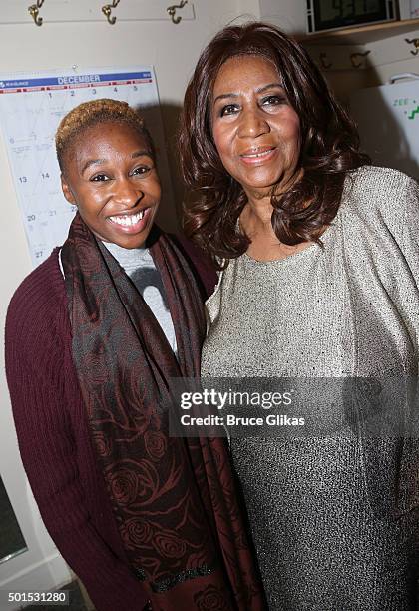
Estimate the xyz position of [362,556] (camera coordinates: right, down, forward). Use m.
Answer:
(0.27, 0.44, 0.85)

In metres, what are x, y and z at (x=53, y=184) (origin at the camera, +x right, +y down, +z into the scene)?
(-0.43, -0.33, 1.32)

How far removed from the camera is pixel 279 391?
2.93 ft

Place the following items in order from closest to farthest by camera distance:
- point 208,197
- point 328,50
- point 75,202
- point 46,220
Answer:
point 75,202, point 208,197, point 46,220, point 328,50

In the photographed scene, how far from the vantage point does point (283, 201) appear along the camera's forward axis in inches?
37.2

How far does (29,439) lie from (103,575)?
31 centimetres

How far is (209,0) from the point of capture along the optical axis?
150cm

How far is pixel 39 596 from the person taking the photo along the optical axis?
59.2 inches

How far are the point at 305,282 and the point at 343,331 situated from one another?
0.12m

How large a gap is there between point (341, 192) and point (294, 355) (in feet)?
1.06

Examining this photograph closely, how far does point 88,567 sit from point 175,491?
0.76 feet

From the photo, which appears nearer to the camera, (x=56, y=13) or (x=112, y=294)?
(x=112, y=294)

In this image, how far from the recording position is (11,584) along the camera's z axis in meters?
1.52

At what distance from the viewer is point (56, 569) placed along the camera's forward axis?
156 centimetres

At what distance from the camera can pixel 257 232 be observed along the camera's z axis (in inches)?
41.2

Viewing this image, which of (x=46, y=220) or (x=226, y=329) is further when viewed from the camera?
(x=46, y=220)

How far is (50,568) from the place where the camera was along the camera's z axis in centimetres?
155

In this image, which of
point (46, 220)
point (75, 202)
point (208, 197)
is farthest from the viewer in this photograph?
point (46, 220)

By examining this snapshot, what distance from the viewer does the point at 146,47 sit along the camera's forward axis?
1.42m

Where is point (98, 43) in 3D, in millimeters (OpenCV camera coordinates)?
(-311, -732, 1342)

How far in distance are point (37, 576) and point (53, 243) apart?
3.50ft

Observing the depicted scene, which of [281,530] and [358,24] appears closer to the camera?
[281,530]

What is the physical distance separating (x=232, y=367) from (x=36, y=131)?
2.78 feet
